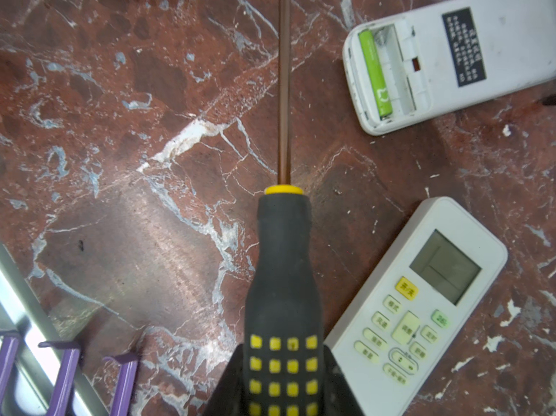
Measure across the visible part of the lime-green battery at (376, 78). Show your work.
Actual size ≈ 4.4 cm
Edges: (364, 31), (386, 116)
Size in pixels = sqrt((386 - 364)^2 + (116 - 31)^2) = 88 px
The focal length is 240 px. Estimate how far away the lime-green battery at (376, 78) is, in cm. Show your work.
Depth = focal length * actual size / size in pixels = 240 * 4.4 / 88 = 12.0 cm
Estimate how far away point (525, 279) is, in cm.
15.7
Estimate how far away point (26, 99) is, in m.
0.13
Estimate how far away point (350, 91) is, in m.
0.14
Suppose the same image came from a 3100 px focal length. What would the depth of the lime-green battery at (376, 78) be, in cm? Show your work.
Depth = focal length * actual size / size in pixels = 3100 * 4.4 / 88 = 155.0 cm
